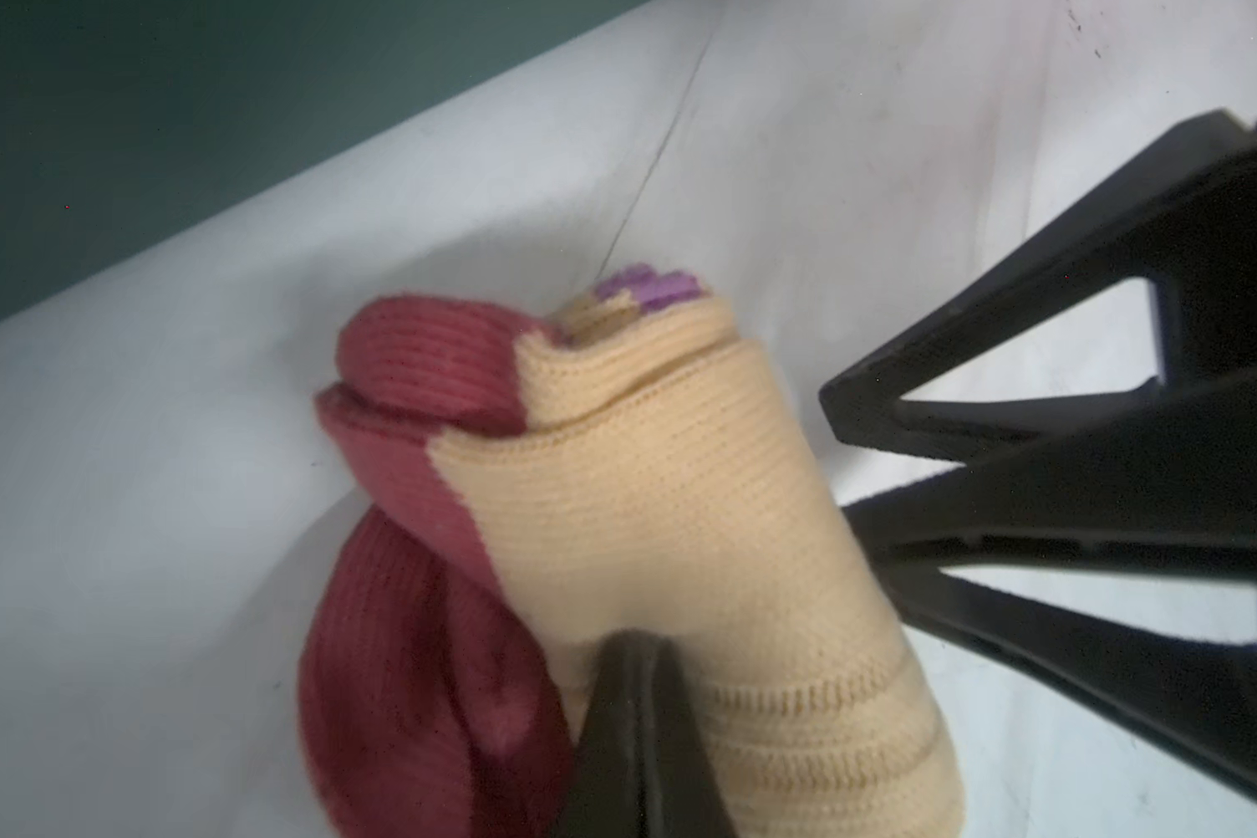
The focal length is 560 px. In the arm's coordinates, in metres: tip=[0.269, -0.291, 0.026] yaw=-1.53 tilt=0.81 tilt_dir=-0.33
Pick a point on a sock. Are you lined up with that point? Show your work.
Sock: at (650, 510)
Where the gripper would land if it went straight down: (601, 647)
Offset right in the picture ≈ -0.008 m, ignoring height (the point only appears right of the landing spot because of the viewpoint)
Offset up in the picture ≈ 0.024 m
Picture right, in the arm's axes = (cos(yaw), sin(yaw)) = (cos(-1.53), sin(-1.53)) = (0.041, -0.999)
Picture up, in the arm's axes = (-sin(yaw), cos(yaw)) = (0.999, 0.041)
Move = offset right · picture right + offset up · picture up = -0.008 · (0.041, -0.999) + 0.024 · (0.999, 0.041) = (0.024, 0.009) m
Target = tip + move = (0.269, -0.291) + (0.024, 0.009) = (0.293, -0.282) m
Distance to move = √(0.024² + 0.009²) = 0.026 m
Lined up (within 0.02 m)? 0.026 ≥ 0.02, so no
